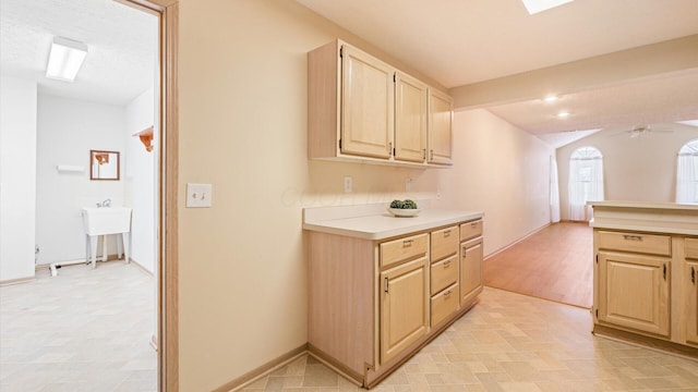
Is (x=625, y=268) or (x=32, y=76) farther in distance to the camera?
(x=32, y=76)

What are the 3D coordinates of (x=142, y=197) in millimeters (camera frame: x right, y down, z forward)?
(-2884, 23, 4164)

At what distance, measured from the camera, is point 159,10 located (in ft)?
4.63

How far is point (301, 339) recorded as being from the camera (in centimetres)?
204

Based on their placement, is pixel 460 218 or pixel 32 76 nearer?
pixel 460 218

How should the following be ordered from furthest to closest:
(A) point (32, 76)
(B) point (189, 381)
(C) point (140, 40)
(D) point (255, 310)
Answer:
1. (A) point (32, 76)
2. (C) point (140, 40)
3. (D) point (255, 310)
4. (B) point (189, 381)

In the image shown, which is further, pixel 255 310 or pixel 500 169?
pixel 500 169

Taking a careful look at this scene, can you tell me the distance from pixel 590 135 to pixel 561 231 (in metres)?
3.76

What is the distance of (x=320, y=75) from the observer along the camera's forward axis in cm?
197

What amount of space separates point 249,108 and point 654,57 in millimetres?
3262

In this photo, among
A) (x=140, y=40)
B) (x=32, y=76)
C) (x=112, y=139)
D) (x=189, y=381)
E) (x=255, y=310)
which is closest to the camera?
(x=189, y=381)

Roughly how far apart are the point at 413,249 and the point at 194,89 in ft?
5.11

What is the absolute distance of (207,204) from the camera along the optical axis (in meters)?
1.56

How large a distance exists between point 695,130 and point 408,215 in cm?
1027

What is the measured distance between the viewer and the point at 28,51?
2891 mm

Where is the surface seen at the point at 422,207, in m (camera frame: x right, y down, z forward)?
(0.81, 0.13, 3.28)

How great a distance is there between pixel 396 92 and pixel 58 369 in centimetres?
291

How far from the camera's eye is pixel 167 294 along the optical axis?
1.43 m

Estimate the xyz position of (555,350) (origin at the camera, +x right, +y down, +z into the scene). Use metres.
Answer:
(1.46, 1.09, 2.11)

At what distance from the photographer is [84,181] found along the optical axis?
450cm

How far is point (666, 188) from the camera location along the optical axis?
806 centimetres

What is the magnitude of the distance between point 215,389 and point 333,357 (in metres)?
0.68

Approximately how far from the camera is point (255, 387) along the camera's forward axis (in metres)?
1.71
